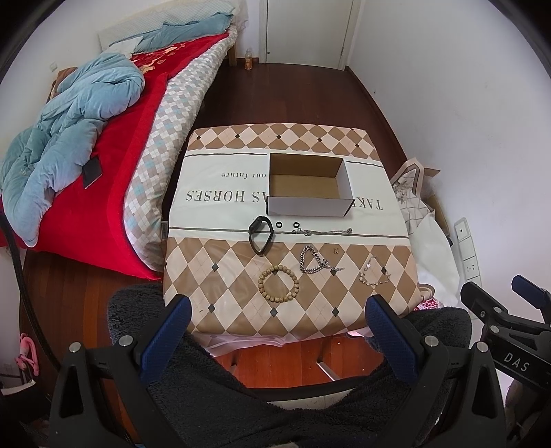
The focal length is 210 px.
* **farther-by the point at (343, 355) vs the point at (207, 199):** 25.6 cm.
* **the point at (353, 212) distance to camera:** 47.5 cm.
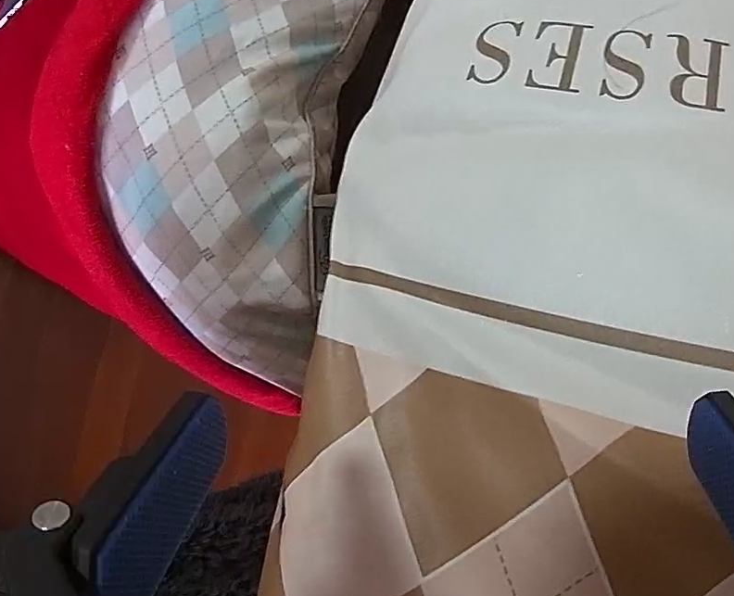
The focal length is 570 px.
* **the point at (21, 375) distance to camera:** 107.0 cm.
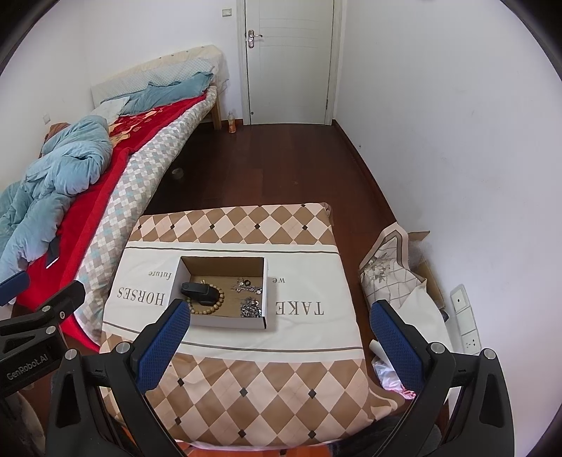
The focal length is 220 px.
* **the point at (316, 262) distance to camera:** 48.3 cm.
